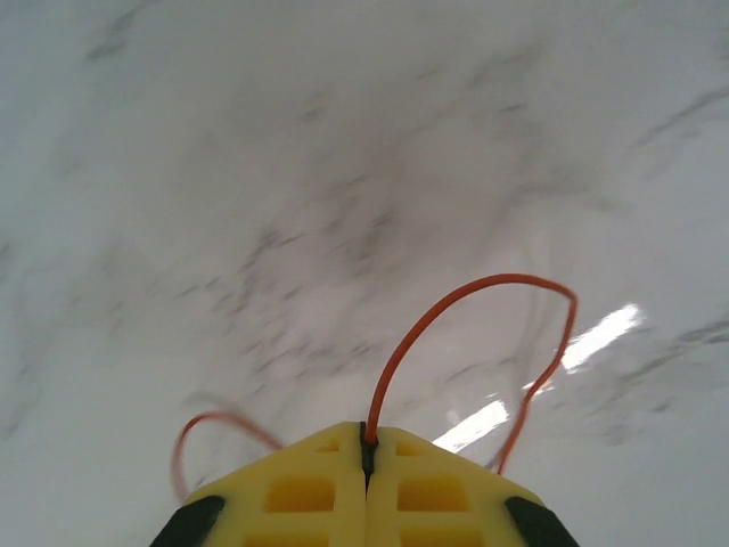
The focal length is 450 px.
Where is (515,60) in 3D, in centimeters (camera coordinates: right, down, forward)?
(3.7, -5.3, 10.9)

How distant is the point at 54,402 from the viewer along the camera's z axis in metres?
0.156

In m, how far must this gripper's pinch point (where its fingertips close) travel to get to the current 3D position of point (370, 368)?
0.043

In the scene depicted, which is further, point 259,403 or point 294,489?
point 259,403

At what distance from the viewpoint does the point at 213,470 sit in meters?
0.154

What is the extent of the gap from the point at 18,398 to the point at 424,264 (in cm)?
15.0

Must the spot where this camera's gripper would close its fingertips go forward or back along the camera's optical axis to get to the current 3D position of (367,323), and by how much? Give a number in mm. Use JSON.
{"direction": "forward", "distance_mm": 39}

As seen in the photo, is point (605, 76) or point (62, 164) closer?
point (605, 76)

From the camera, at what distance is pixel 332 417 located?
0.465ft

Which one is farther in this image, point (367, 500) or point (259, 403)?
point (259, 403)

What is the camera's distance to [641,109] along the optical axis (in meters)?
0.108

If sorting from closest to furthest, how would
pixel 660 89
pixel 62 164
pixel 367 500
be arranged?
pixel 367 500 < pixel 660 89 < pixel 62 164

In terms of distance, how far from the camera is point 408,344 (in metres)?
0.130

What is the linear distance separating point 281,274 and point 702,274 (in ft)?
0.370

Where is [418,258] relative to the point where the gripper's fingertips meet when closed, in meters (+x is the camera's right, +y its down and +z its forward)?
(0.015, -0.041, 0.032)

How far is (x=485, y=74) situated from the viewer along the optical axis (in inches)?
4.35

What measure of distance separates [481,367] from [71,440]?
0.145 m

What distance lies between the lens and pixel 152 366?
5.75 inches

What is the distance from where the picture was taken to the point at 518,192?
0.117m

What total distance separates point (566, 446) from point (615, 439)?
14 mm

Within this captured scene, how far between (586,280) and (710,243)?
0.031 m

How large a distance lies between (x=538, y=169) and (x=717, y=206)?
0.045 metres

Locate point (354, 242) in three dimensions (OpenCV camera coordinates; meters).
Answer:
(-0.003, -0.010, 0.126)

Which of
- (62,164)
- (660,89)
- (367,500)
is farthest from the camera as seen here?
(62,164)

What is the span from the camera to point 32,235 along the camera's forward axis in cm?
14.0

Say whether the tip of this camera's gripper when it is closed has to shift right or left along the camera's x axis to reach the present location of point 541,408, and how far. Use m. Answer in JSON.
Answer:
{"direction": "right", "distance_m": 0.051}

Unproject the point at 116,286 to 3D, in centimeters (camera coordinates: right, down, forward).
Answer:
(-7.8, 0.3, 14.0)
